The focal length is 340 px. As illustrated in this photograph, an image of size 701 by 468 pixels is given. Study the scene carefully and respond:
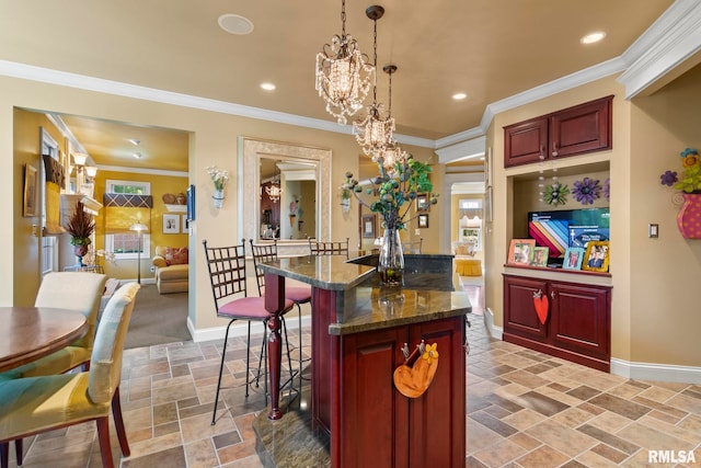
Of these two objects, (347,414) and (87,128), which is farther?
(87,128)

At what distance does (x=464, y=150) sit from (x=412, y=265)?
9.98ft

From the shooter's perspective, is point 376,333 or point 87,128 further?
point 87,128

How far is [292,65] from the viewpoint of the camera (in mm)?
3189

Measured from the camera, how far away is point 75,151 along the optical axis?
19.5 ft

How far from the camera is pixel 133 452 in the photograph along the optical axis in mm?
1997

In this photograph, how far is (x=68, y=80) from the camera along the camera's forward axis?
3422 mm

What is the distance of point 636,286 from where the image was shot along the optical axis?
3018 mm

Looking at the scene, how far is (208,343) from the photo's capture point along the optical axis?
13.2ft

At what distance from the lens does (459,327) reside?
157 centimetres

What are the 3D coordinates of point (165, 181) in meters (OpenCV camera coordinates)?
(-4.79, -1.36, 8.73)

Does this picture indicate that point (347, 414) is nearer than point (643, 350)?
Yes

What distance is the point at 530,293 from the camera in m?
3.77

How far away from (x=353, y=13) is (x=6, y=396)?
9.70 ft

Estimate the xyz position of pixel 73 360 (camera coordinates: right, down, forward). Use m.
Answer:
(-1.80, 0.82, 2.20)

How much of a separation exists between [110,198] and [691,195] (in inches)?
398

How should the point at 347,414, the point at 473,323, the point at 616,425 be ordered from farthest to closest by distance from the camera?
1. the point at 473,323
2. the point at 616,425
3. the point at 347,414

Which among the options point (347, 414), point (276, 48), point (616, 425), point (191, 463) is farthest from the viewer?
point (276, 48)

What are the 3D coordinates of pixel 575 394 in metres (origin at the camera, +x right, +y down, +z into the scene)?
(1.82, 1.29, 2.72)

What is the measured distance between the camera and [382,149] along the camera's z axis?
344cm

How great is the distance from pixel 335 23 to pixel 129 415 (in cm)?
322

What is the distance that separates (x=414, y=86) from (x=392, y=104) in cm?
58

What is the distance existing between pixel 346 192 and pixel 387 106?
1181 mm
